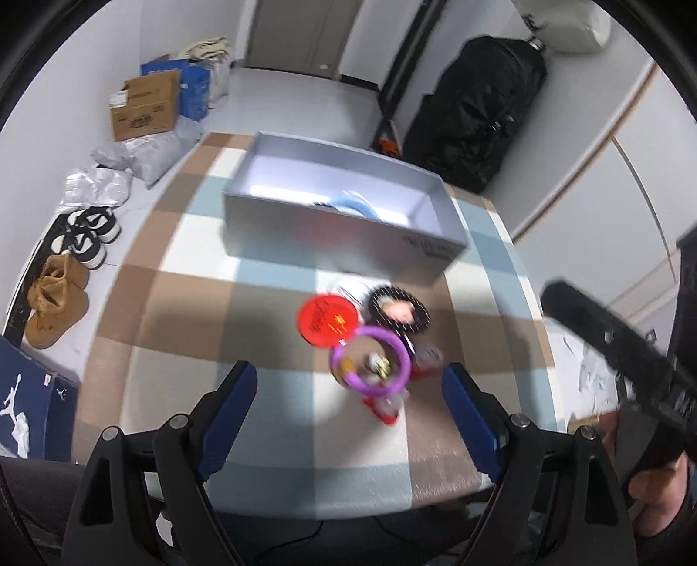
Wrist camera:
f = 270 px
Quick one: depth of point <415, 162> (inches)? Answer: Roughly 21.7in from the viewpoint.
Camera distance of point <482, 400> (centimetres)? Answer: Maybe 7.8cm.
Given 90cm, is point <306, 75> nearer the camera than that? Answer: No.
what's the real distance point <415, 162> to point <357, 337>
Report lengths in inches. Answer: Roughly 20.4in in a straight line.
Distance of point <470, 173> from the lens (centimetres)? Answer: The camera is 46.1cm from point <470, 173>.
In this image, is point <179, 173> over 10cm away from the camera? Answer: Yes.
